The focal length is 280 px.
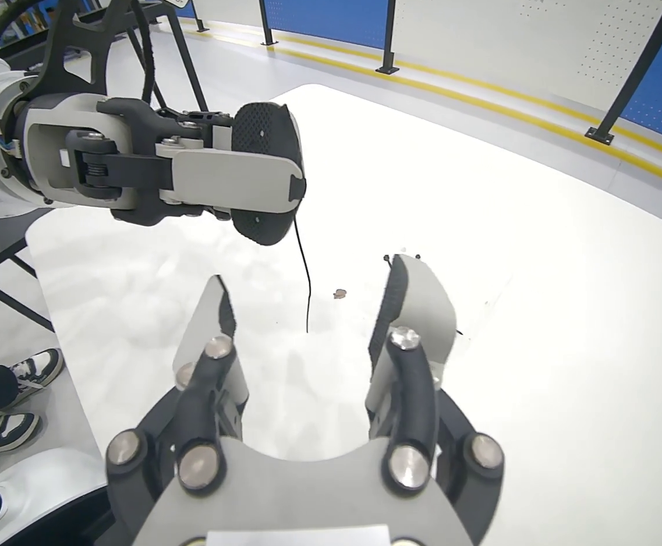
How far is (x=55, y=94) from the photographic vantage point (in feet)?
0.411

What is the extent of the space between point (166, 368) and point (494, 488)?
26.3 cm

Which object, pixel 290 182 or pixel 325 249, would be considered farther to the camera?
pixel 325 249

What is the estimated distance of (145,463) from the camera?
0.065m

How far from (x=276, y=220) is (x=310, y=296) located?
16.5 centimetres

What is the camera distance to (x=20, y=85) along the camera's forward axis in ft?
0.413

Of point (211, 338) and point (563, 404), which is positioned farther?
point (563, 404)

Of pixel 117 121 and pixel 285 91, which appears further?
pixel 285 91

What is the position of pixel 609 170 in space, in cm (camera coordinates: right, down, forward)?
(127.0, -46.1, 123.7)

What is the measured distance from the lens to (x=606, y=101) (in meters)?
1.221

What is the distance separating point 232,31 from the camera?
2.368 meters

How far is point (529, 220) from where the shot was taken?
33.6cm

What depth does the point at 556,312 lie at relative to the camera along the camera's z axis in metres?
0.270

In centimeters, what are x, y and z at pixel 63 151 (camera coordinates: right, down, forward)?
(-11.5, -5.2, 10.8)

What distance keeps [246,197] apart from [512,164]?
42.2cm

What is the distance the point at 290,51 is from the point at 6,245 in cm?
227.9

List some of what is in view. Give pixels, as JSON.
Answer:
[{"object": "dangling zip tie", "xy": [302, 252]}]

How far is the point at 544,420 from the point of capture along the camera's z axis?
0.718 ft
